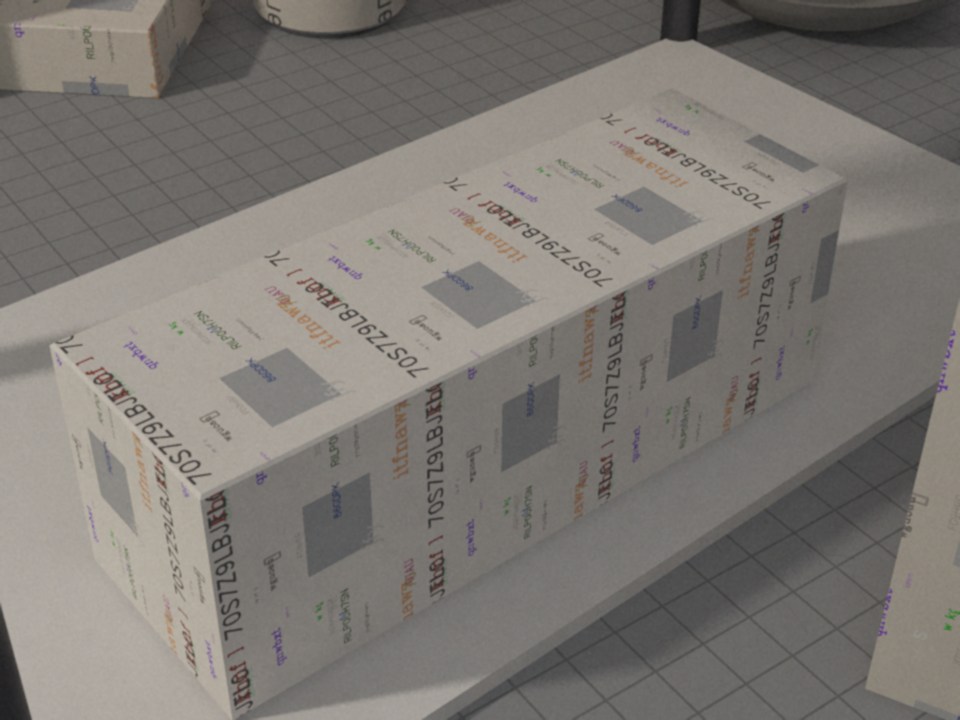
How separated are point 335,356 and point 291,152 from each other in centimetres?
23.8

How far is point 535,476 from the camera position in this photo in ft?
1.246

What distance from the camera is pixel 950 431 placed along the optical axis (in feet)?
1.025

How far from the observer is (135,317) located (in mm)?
355

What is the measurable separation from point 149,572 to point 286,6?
0.339 metres

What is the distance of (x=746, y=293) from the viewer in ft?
1.317

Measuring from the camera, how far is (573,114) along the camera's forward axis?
57.8 centimetres

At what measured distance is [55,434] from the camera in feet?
1.409

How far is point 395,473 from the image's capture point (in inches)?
13.51

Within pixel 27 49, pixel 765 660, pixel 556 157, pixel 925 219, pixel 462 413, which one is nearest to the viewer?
pixel 462 413

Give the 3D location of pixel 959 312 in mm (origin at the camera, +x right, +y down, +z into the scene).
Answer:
(93, -9, 296)

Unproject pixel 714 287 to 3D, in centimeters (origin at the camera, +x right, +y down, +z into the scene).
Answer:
(6.0, -1.9, 39.0)

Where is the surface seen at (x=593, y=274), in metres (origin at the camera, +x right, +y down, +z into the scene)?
(0.028, -0.021, 0.370)

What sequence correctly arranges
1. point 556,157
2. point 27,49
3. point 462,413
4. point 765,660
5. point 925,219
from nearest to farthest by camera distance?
1. point 462,413
2. point 765,660
3. point 556,157
4. point 925,219
5. point 27,49

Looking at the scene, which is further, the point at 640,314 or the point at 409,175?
the point at 409,175

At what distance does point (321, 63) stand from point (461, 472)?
30.8cm

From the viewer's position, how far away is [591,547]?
0.395 metres

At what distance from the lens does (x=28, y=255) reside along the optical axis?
0.511m

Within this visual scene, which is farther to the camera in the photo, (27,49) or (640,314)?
(27,49)

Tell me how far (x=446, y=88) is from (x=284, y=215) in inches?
4.60

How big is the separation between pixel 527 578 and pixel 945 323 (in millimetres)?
172

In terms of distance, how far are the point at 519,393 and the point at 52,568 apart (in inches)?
5.12

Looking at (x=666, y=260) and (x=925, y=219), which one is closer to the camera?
(x=666, y=260)
